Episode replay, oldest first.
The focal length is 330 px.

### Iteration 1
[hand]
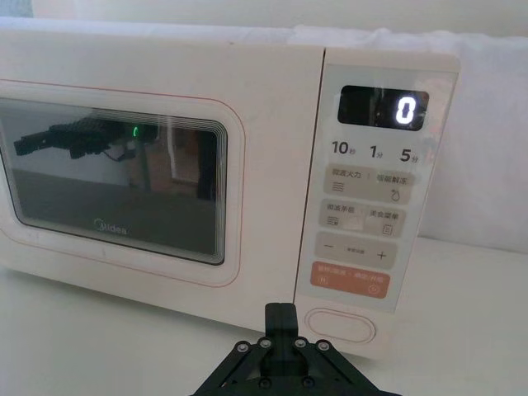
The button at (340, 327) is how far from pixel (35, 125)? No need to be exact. 313 mm

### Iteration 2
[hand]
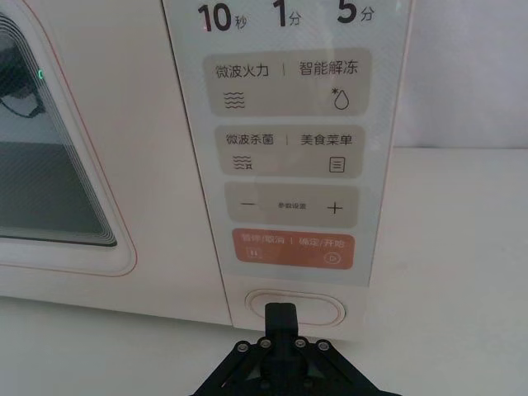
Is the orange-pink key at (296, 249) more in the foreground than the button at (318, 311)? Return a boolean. true
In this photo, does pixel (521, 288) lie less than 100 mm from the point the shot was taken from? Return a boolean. false
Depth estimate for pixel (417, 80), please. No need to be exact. 379 mm

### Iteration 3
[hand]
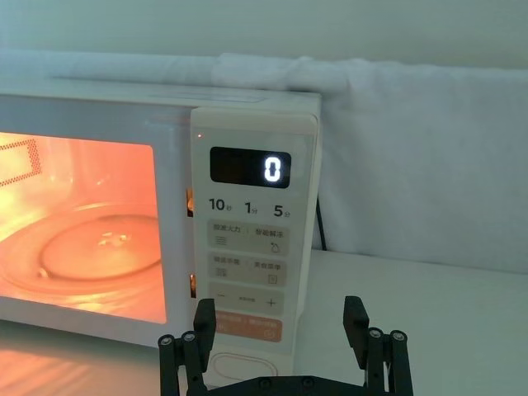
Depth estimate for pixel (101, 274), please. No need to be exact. 388 mm
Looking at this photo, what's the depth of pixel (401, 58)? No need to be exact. 511 mm
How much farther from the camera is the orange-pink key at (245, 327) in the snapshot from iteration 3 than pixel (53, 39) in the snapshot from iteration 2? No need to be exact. 136 mm
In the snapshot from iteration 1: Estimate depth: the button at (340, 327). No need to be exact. 272 mm
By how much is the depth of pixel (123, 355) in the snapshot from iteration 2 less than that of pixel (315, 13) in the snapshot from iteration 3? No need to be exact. 290 mm
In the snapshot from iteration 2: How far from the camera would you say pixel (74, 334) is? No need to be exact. 233 mm
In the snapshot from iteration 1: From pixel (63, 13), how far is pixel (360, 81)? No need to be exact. 683 mm
